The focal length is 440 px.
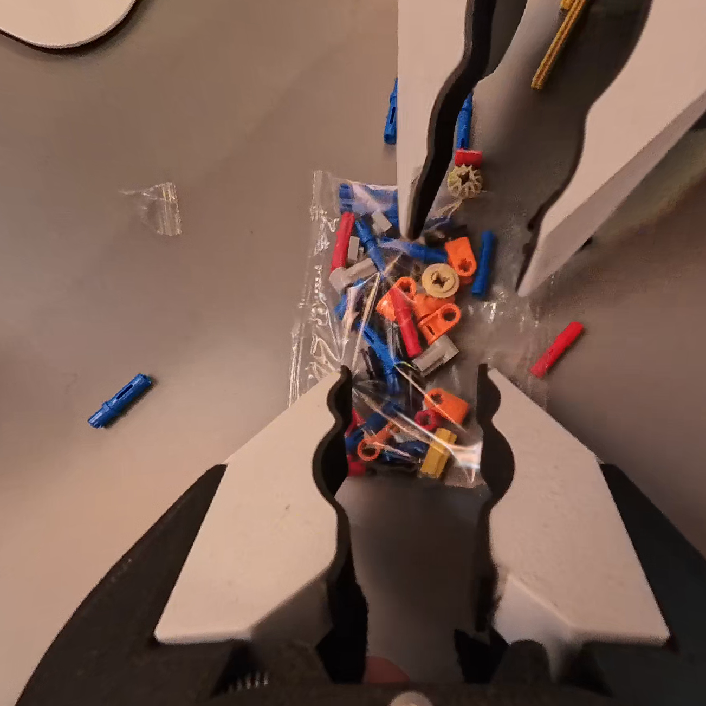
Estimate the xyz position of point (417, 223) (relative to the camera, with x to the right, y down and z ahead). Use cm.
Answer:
(2.3, -4.0, 14.6)

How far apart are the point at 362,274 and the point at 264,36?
0.351 ft

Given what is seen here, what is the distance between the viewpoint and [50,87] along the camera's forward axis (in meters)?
0.208

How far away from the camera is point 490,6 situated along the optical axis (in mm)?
120

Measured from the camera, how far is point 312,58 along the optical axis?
194 millimetres

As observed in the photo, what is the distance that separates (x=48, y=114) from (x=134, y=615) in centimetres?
20.7

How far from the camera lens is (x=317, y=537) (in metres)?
0.074

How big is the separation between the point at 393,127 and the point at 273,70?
0.055m

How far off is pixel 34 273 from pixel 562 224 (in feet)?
0.613

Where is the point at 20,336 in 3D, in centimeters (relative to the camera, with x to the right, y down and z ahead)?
(-11.8, -0.3, 18.2)

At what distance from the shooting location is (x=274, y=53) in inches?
7.75

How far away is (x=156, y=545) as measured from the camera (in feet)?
0.250

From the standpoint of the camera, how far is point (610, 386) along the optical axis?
0.141 meters

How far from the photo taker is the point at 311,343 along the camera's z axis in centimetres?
16.4

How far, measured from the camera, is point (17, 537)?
16.2 cm

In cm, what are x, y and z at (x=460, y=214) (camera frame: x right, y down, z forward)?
(4.2, -4.9, 16.7)
